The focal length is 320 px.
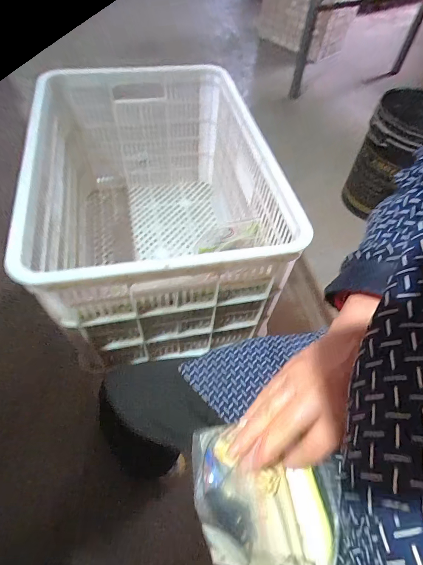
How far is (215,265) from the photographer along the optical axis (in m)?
0.441

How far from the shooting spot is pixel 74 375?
83.1cm

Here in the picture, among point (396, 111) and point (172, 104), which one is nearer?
point (172, 104)

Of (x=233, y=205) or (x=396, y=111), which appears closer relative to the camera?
(x=233, y=205)

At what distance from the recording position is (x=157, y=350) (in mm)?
637

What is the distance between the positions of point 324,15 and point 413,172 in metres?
2.087

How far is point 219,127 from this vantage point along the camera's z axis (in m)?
0.869

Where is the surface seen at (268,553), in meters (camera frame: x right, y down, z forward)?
(0.052, 0.247, 0.276)

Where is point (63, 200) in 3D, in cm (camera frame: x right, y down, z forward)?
(-30.8, -17.0, 67.0)

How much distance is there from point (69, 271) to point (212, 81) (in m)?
0.635

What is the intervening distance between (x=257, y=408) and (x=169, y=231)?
0.677 m

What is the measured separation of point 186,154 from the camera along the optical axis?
0.930 m

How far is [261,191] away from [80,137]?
52.5 centimetres

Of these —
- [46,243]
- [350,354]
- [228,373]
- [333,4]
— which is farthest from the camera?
[333,4]

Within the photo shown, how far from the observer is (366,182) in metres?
1.245

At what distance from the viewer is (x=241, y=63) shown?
2151mm

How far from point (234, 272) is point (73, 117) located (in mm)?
628

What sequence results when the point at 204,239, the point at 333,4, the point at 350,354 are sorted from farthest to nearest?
the point at 333,4 > the point at 204,239 > the point at 350,354

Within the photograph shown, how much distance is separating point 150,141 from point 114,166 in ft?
0.406

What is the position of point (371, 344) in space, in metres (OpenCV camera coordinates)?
(0.083, 0.033, 0.163)

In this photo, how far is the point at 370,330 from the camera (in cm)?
16.8

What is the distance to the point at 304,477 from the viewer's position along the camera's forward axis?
0.832 ft

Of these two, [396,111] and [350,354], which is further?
[396,111]
